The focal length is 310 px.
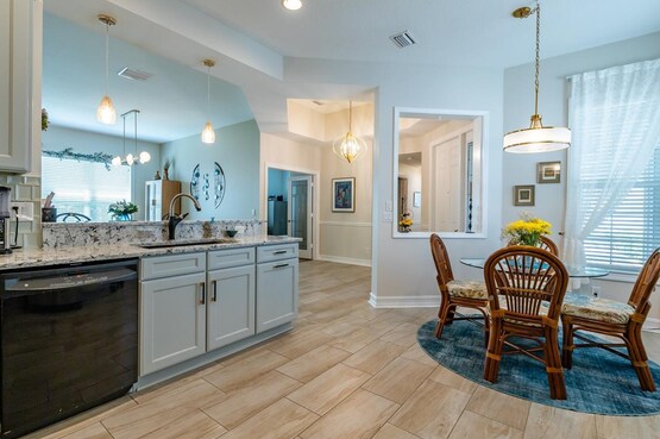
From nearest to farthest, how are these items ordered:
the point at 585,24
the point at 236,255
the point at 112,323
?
the point at 112,323 → the point at 236,255 → the point at 585,24

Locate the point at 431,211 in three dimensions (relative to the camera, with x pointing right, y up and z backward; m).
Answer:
(1.86, 0.16, -5.79)

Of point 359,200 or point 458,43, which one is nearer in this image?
point 458,43

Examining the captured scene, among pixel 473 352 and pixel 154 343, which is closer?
pixel 154 343

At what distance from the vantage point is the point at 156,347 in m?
1.99

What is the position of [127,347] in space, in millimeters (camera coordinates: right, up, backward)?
(-1247, -788, -1863)

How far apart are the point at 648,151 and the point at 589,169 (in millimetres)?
465

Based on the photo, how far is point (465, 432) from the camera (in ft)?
5.54

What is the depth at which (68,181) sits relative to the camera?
6.67 m

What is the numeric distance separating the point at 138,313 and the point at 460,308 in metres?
3.53

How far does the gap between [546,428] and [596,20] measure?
3.54 meters

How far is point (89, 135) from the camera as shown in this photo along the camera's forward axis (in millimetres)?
7005

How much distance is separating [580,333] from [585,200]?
1.43 meters

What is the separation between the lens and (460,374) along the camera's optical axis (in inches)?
89.7

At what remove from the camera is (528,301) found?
7.03ft

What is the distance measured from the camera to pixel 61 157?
6545mm

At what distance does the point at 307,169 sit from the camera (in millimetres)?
6973

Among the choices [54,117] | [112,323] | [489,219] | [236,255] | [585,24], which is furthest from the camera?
[54,117]

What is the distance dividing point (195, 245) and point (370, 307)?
227 cm

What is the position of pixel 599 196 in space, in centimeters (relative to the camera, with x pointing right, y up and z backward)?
(290, 25, -343)

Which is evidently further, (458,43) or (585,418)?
(458,43)

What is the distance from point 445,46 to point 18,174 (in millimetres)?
3940

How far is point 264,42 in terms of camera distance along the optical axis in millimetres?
3330
